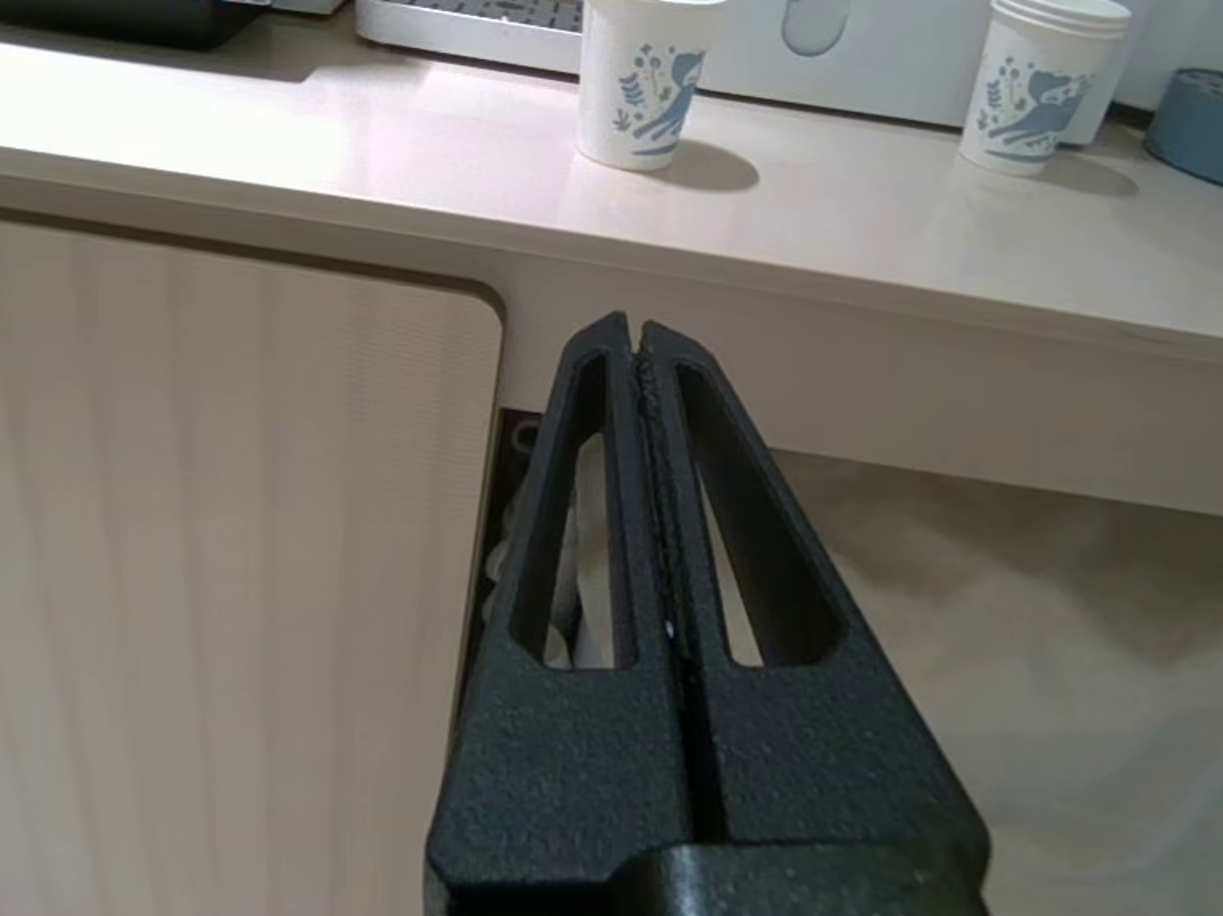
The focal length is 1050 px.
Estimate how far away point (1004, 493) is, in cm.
80.6
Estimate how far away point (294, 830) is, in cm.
72.4
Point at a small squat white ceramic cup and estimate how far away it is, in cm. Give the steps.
Pixel: (653, 7)
Opposite edges: (581, 67), (701, 67)
Span in pixels = 701 - 581 = 120 px
Physical span ≈ 5.9 cm
Depth = focal length × physical span / span in pixels = 1050 × 5.9 / 120 = 51.6 cm
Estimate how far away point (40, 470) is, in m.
0.556
